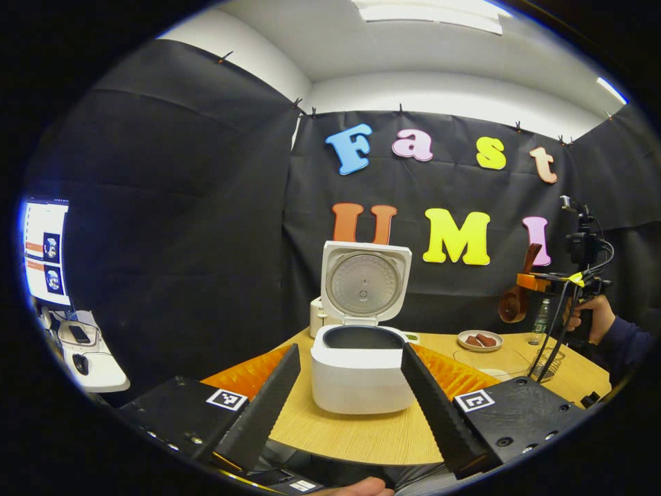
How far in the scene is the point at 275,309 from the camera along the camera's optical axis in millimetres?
1084

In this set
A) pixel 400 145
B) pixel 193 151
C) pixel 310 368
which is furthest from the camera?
pixel 400 145

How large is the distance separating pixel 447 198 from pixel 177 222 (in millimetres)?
1201

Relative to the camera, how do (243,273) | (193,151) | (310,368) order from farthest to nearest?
(243,273) > (193,151) > (310,368)

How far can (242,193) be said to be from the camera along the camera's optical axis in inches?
35.11

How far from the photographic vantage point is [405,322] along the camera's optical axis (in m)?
0.96

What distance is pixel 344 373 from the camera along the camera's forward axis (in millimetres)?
306

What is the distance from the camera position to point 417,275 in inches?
38.26

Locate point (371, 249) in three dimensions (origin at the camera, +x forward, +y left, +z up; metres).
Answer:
(0.530, -0.100, -0.005)

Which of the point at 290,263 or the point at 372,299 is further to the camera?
the point at 290,263

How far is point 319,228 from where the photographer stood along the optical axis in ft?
3.62

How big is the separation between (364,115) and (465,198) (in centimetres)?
80.7

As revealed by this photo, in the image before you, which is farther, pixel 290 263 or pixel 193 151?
pixel 290 263

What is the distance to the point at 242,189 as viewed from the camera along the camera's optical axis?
888 mm

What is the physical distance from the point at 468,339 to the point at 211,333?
1.06 m

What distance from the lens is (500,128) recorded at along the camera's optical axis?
0.83 m

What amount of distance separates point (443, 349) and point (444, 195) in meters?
0.81

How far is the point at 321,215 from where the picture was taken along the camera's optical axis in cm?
111.3

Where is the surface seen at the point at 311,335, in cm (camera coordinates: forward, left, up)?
(75.8, 7.9, -37.0)

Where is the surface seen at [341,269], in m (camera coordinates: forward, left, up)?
(0.543, -0.028, -0.059)

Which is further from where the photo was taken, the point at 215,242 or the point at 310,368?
the point at 215,242

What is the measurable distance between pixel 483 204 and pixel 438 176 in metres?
0.29

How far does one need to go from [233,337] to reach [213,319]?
0.493 feet
